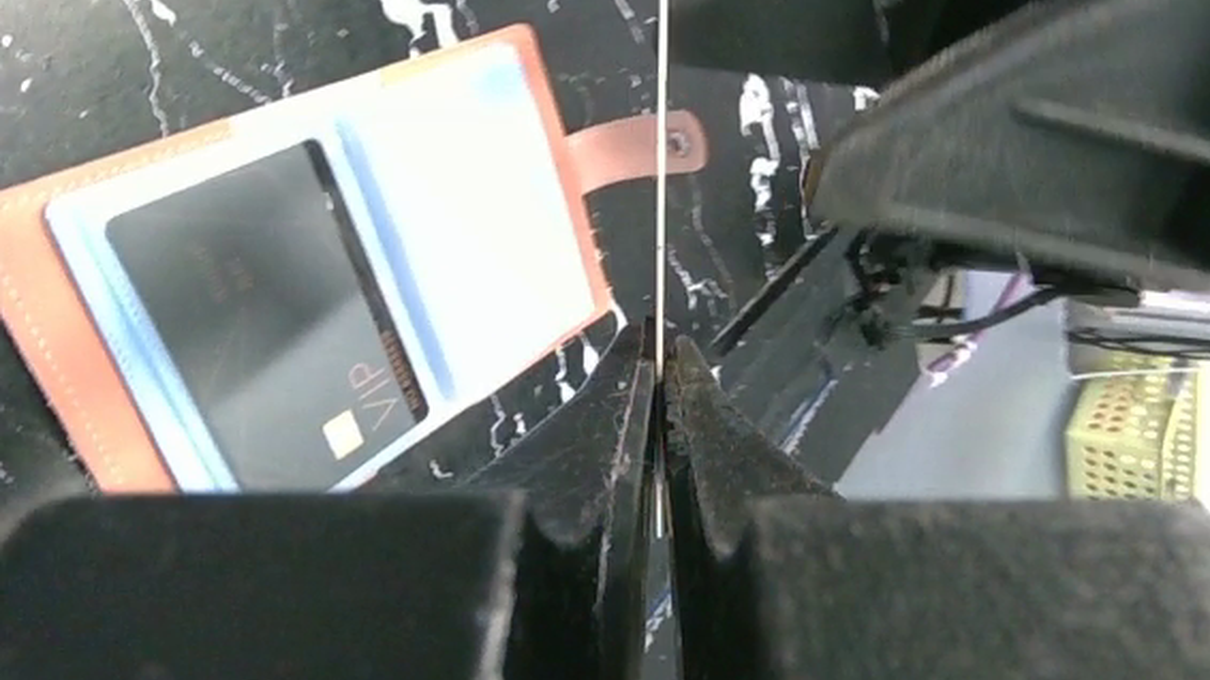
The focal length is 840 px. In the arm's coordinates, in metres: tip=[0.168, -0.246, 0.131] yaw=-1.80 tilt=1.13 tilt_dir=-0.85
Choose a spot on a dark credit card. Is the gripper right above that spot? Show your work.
Dark credit card: pixel (249, 272)
Where the gripper would land: (338, 300)
Error right in the picture ~ -0.023 m
Error up in the picture ~ 0.009 m
Picture right, in the arm's axes = (cos(yaw), sin(yaw)) = (cos(-1.80), sin(-1.80)) = (-0.227, -0.974)
Picture up, in the arm's axes = (-sin(yaw), cos(yaw)) = (0.974, -0.227)
Move = error right * picture right + error up * picture up = -0.023 * (-0.227, -0.974) + 0.009 * (0.974, -0.227) = (0.014, 0.020) m
Goal = tip + move = (0.168, -0.246) + (0.014, 0.020) = (0.182, -0.226) m
Distance to move = sqrt(0.014**2 + 0.020**2) = 0.024 m
Lined up (within 0.02 m)? 0.024 >= 0.02, so no
